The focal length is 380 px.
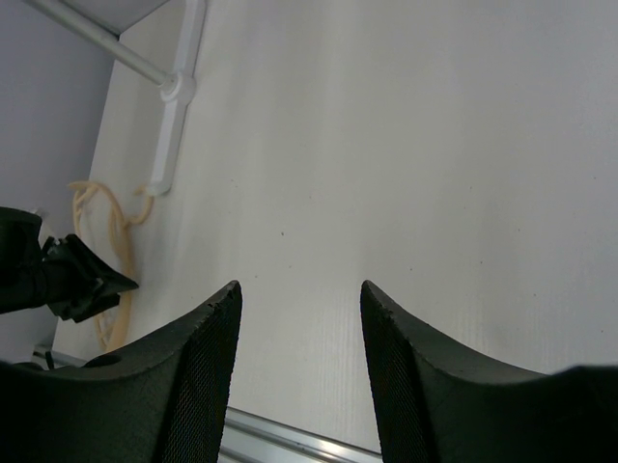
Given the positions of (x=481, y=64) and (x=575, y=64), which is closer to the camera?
(x=575, y=64)

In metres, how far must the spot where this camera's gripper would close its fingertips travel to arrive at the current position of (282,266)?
0.281

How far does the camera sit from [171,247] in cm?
56.2

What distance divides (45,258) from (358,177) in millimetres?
430

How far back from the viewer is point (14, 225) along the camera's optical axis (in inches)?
15.88

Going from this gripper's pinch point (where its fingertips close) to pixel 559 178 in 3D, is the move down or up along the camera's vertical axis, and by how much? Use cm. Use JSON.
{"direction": "up", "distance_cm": 6.3}

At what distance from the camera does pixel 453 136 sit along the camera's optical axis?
0.343m

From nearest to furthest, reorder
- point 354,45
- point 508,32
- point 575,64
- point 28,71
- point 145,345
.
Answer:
point 145,345, point 575,64, point 508,32, point 354,45, point 28,71

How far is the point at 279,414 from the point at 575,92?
39.3 cm

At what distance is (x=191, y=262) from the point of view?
52.7 centimetres

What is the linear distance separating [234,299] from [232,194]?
393 mm

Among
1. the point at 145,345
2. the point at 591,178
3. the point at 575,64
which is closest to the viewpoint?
the point at 145,345

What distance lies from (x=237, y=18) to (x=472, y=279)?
0.537 metres

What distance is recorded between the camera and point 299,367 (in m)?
0.386

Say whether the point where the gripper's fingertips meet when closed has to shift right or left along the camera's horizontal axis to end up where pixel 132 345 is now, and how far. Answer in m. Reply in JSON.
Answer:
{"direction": "left", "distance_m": 0.036}

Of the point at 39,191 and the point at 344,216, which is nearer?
the point at 344,216

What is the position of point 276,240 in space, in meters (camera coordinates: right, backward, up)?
(-0.037, -0.442, -0.007)

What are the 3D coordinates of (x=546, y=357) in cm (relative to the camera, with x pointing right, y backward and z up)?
(16.9, -26.7, -8.8)

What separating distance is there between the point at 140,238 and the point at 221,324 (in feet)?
1.865

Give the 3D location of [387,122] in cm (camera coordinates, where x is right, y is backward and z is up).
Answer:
(8.1, -38.8, 11.5)

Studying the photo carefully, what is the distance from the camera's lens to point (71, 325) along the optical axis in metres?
0.698

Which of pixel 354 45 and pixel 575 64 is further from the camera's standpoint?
pixel 354 45

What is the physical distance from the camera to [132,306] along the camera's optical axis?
590mm

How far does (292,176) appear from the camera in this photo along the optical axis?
1.475ft

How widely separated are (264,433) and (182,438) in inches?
14.00

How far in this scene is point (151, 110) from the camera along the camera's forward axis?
2.285ft

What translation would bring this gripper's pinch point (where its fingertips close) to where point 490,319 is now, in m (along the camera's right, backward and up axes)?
(0.145, -0.144, -0.046)
